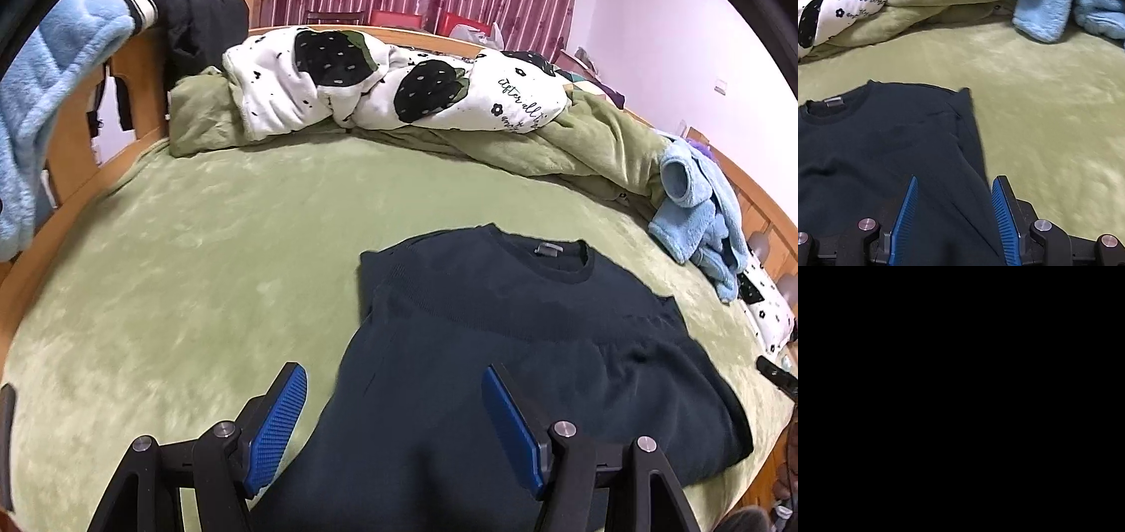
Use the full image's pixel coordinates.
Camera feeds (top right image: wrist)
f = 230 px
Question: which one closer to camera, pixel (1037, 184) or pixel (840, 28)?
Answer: pixel (1037, 184)

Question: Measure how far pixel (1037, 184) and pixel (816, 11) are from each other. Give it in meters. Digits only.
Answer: 0.729

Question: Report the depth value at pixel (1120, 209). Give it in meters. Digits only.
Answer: 0.199

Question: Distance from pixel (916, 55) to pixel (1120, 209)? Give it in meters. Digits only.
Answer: 0.490

